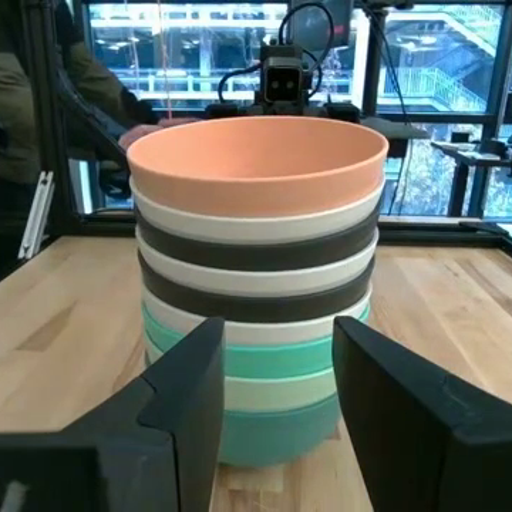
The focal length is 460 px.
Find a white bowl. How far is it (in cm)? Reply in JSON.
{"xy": [221, 229], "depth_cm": 22.1}
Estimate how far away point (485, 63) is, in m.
3.622
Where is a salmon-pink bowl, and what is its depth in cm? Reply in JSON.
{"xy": [262, 165], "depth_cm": 33.9}
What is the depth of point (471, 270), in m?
0.657
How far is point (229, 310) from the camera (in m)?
0.241
